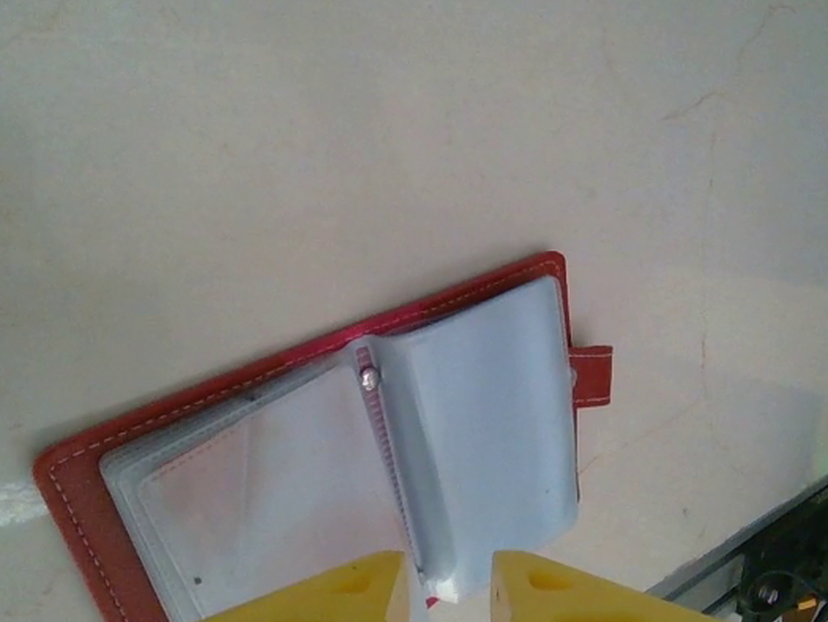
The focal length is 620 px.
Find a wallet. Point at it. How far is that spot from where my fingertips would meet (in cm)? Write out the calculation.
Where the fingertips would meet: pixel (449, 582), depth ~ 9.4 cm
Wallet: pixel (412, 431), depth ~ 17.5 cm
Forward = object depth - fingertip depth = 17.5 - 9.4 = 8.1 cm
Right of the fingertips ~ -0.9 cm
Down from the fingertips ~ -1.2 cm
Straight-line distance = sqrt(forward**2 + right**2 + down**2) = sqrt(8.1**2 + (-0.9)**2 + (-1.2)**2) = 8.2 cm
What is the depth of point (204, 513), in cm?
14.3
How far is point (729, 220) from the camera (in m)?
0.27
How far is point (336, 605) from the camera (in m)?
0.07
